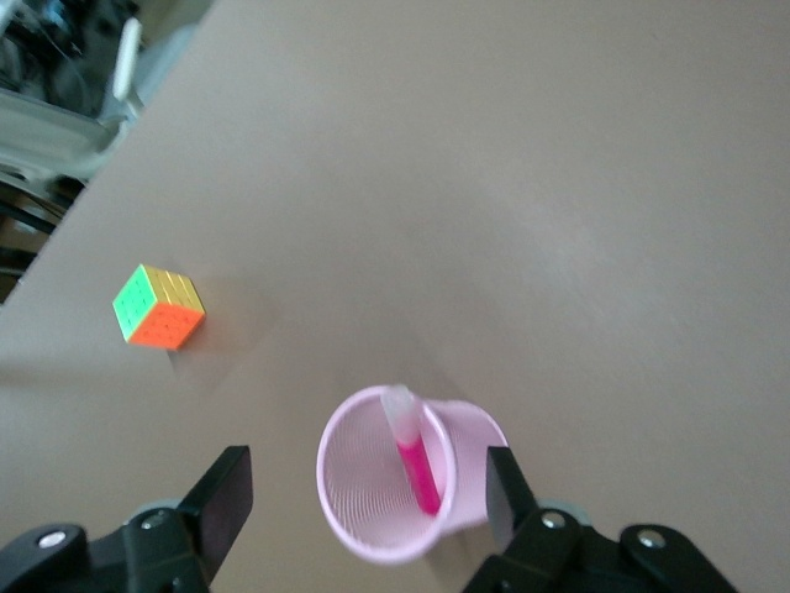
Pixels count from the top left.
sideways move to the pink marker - Right 0.5 in.
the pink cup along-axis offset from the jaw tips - 5.2 in.
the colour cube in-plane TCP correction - Left 9.2 in, then up 1.1 in.
